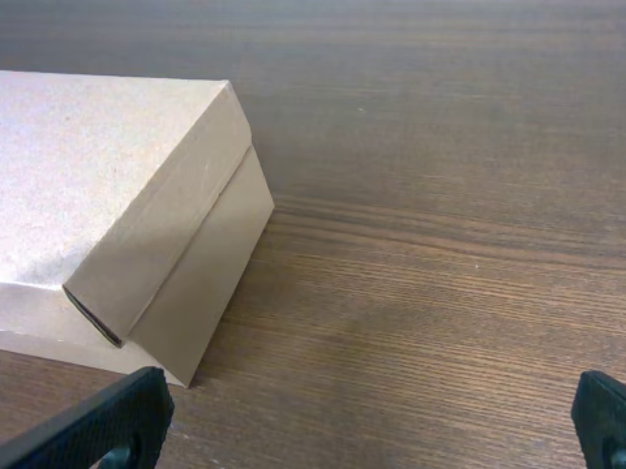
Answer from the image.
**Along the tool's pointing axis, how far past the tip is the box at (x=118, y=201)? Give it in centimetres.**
About 8.5 centimetres, forward only.

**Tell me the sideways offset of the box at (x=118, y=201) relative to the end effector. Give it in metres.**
About 0.102 metres left, I think.

